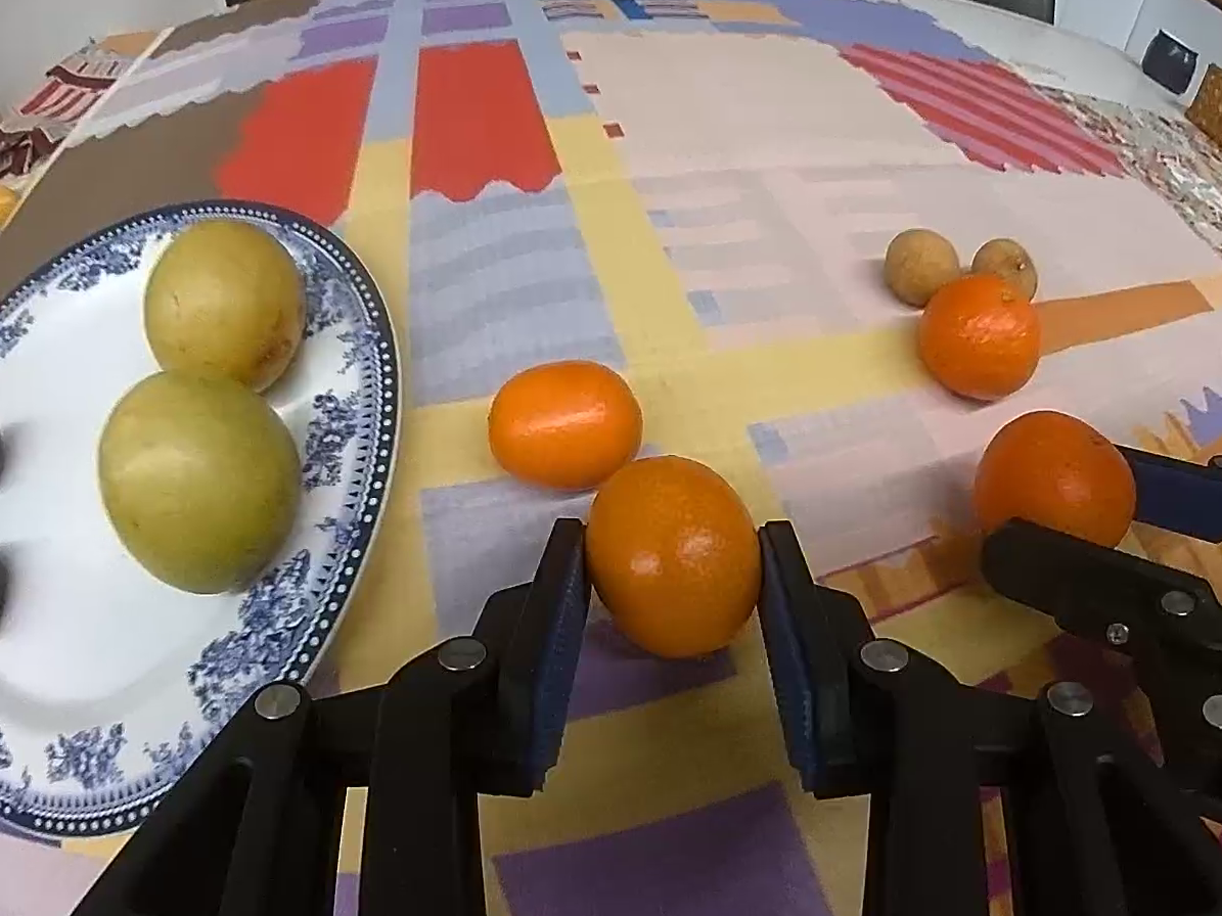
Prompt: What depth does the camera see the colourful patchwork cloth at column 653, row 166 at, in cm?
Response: Depth: 25.0 cm.

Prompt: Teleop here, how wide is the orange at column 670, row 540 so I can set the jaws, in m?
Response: About 0.031 m across.

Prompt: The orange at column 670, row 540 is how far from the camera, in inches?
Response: Its depth is about 4.2 in.

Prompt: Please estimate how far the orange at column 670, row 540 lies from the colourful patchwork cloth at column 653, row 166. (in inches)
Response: Close to 7.3 in.

